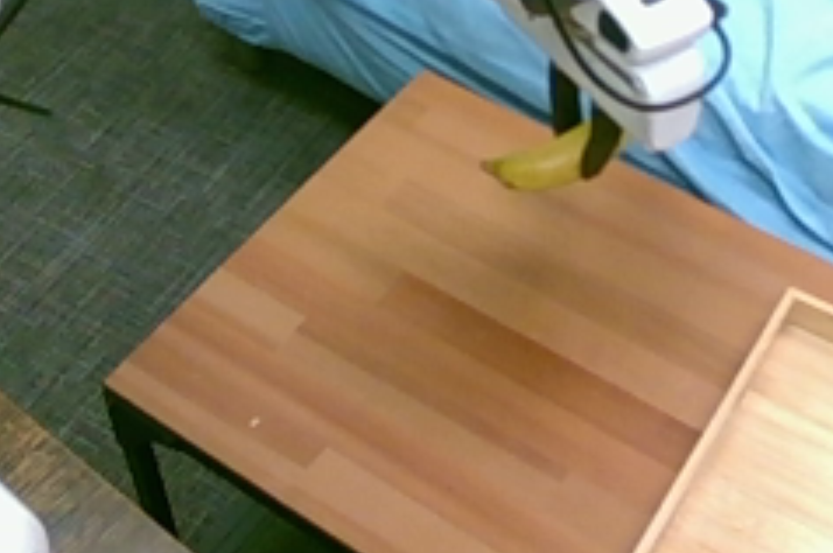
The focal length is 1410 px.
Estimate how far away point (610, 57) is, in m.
0.99
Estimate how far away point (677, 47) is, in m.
0.94
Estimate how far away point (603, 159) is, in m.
1.09
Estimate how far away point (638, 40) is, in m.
0.92
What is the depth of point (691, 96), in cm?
96.2
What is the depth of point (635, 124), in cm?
98.9
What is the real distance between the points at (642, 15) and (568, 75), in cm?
14.1
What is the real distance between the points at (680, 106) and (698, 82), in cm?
2.0
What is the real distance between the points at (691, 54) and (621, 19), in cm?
5.9
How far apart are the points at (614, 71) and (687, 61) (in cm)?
5.9
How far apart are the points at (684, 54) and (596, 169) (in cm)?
17.3
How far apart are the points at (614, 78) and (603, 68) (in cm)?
1.3
